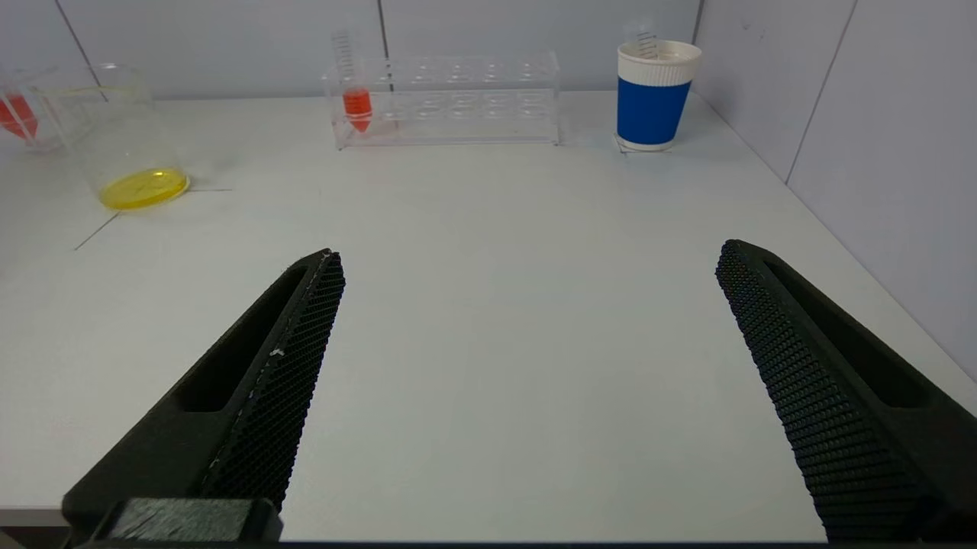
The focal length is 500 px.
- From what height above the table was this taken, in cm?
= 21.8
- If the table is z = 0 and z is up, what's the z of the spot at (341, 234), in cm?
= 0.0
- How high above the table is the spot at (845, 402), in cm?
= 15.3
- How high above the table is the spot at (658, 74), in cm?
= 8.1
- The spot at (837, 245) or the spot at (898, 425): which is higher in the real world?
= spot at (898, 425)
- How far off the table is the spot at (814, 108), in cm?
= 6.9
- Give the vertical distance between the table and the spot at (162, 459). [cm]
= 15.7
